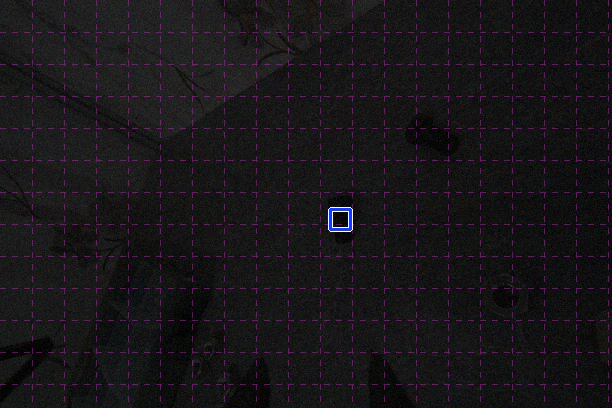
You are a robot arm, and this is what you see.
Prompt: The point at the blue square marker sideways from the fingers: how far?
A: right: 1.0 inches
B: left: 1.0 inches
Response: A

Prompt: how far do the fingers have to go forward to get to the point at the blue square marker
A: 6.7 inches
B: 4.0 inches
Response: A

